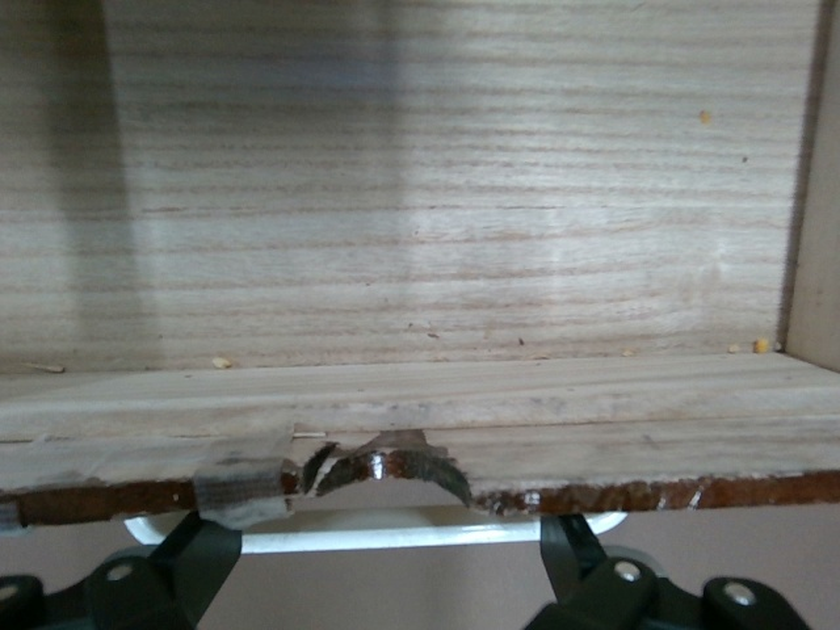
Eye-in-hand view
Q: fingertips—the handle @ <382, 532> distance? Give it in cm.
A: 4.4cm
